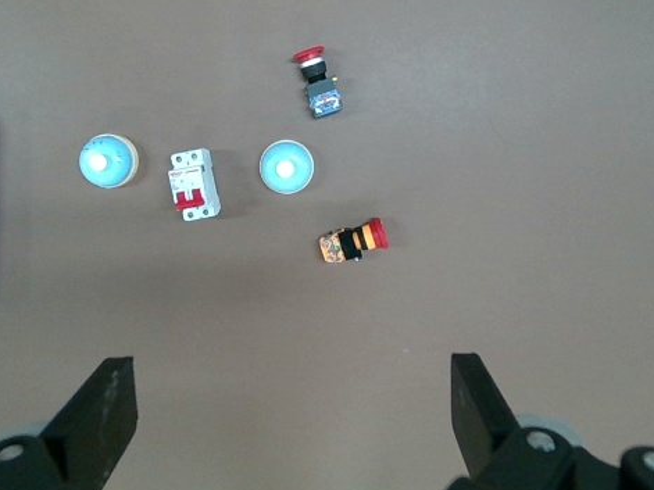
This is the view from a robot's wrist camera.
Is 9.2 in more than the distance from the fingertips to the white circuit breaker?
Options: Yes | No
No

